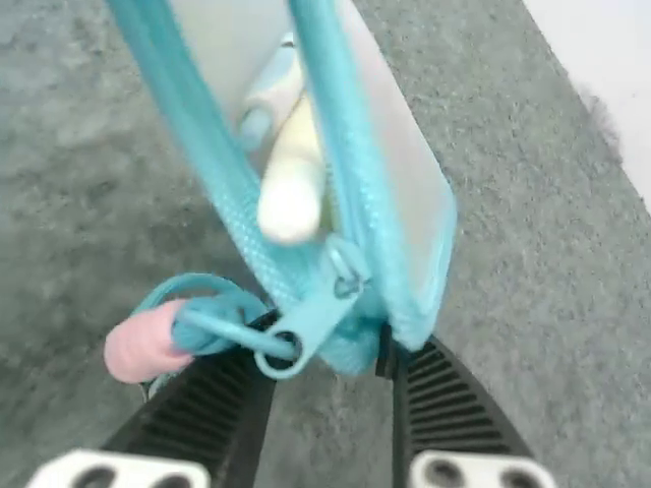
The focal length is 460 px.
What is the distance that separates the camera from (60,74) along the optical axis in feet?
0.668

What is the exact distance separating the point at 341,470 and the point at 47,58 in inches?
8.80

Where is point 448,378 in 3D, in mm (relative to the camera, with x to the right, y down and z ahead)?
(24, 29, 99)

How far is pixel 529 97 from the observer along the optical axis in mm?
356

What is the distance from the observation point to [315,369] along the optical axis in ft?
0.692

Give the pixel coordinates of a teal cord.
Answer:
[220,325]

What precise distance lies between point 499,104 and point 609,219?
12.3 centimetres

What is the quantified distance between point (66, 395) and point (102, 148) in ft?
0.337

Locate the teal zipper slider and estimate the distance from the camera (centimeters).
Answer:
(342, 269), 9.4 centimeters

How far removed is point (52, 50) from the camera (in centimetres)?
20.5

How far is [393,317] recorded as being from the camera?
0.343ft

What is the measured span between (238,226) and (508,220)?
0.248m

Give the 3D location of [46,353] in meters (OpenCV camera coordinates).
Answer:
(-0.106, 0.040, 0.168)

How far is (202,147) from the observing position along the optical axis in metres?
0.091

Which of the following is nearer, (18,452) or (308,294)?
(308,294)

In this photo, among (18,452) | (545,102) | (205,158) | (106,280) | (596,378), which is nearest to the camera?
(205,158)

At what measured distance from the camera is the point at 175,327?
91 millimetres

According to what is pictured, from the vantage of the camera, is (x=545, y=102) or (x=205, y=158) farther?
(x=545, y=102)

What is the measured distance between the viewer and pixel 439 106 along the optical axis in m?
0.307
